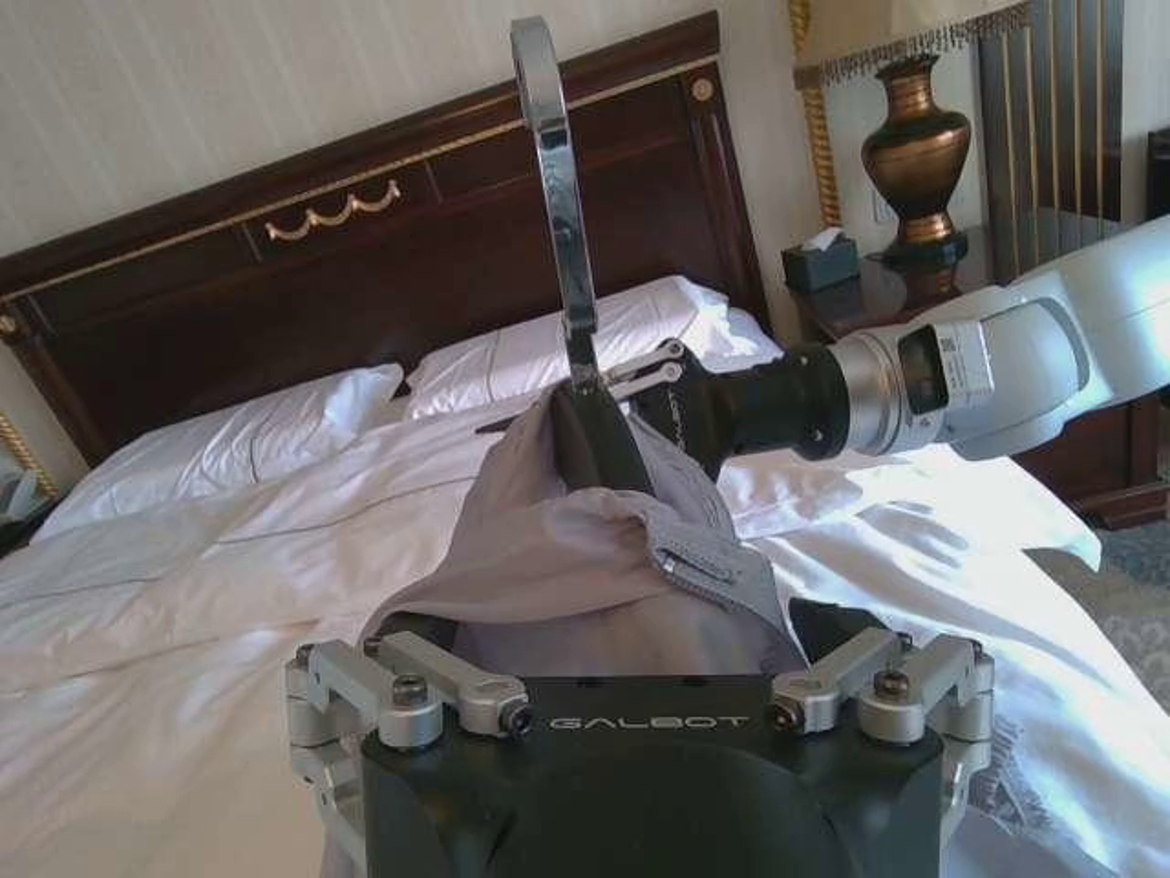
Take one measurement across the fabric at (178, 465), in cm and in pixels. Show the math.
Real span: about 77.1 cm
Opposite edges: (65, 501), (389, 399)
Apparent span = sqrt((389 - 65)^2 + (501 - 399)^2) = 340 px
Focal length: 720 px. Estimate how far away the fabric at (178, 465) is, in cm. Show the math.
Depth = focal length * real span / apparent span = 720 * 77.1 / 340 = 163.3 cm
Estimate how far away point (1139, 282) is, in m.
0.430
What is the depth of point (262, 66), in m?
1.664
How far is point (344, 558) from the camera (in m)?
0.980
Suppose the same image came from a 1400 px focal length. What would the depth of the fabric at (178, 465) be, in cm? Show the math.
Depth = focal length * real span / apparent span = 1400 * 77.1 / 340 = 317.5 cm
